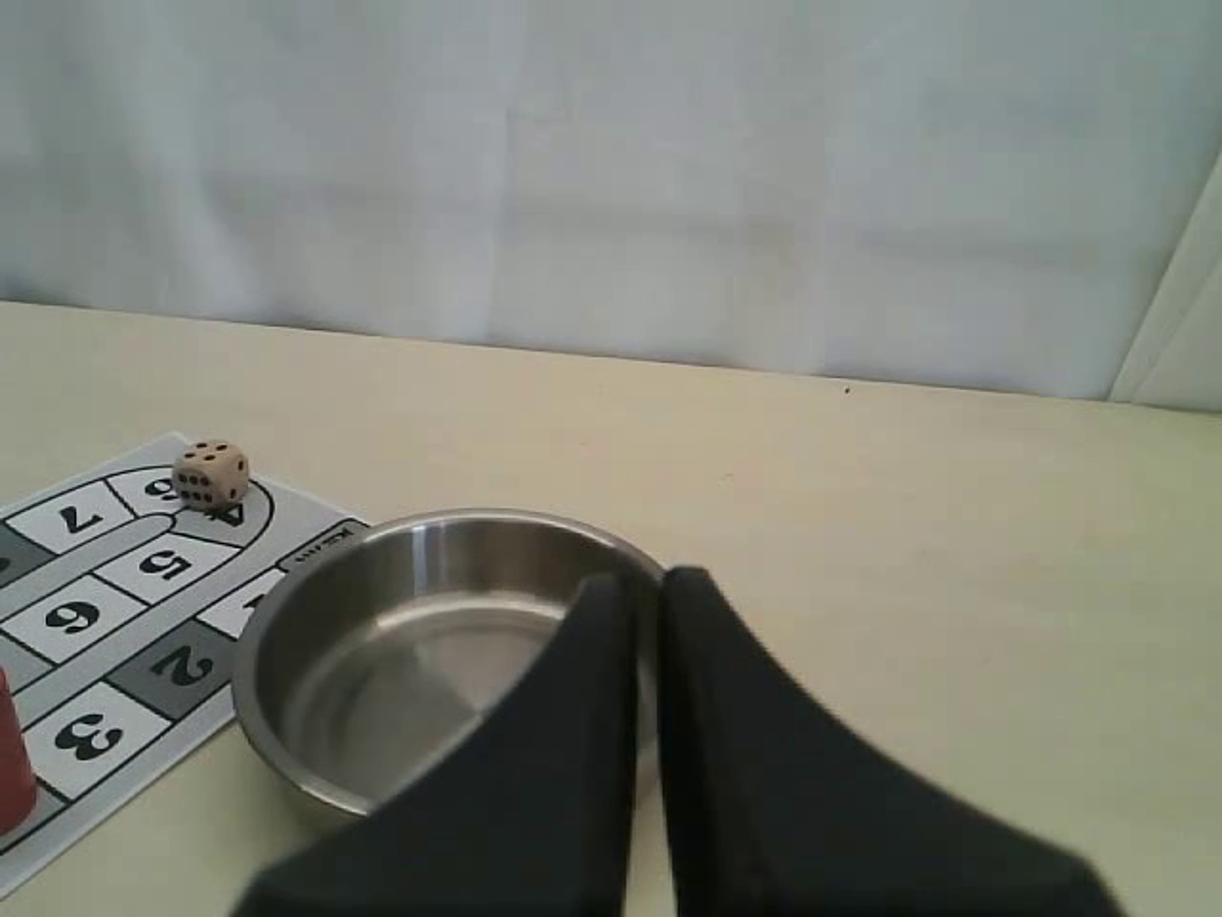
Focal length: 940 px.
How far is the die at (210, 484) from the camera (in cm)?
50.4
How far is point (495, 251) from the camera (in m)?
0.701
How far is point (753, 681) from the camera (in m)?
0.086
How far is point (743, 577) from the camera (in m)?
0.487
